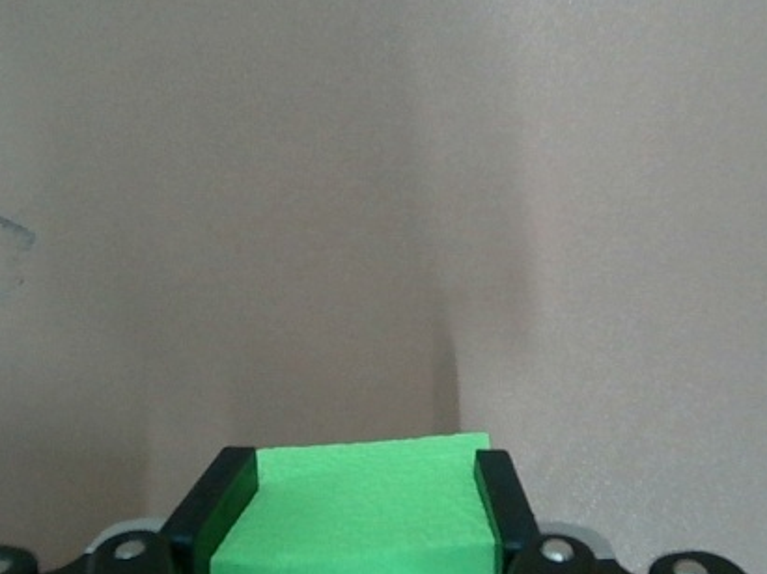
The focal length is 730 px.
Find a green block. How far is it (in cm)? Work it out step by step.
Position in the image: (348, 560)
Edge pixels: (211, 556), (497, 556)
Size in pixels = 497 - 211 = 286 px
Actual size ≈ 5.1 cm
Depth = focal length * actual size / size in pixels = 730 * 5.1 / 286 = 13.0 cm
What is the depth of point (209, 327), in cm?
22.3
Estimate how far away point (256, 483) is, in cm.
15.3
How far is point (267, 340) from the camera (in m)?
0.221
